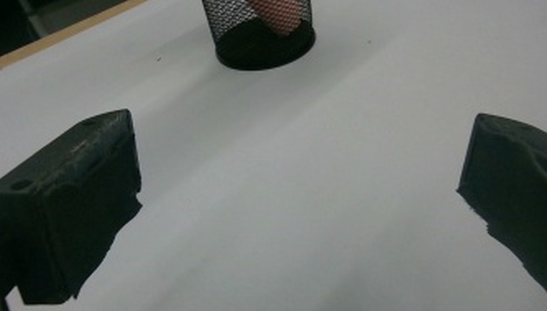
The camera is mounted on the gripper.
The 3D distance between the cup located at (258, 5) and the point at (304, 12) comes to 4.0 centimetres.
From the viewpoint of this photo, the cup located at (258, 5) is 23.7 centimetres away.
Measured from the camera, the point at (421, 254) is 14.4 centimetres away.
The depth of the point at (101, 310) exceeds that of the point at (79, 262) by 7.8 centimetres.
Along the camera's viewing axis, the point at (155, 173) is 20.3 centimetres out.
